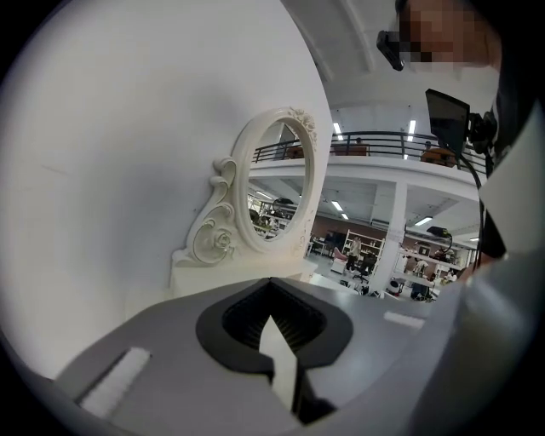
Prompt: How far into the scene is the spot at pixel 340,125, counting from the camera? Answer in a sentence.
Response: Measured from the camera, the spot at pixel 340,125 is 3.919 m away.

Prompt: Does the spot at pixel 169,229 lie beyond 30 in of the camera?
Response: No.

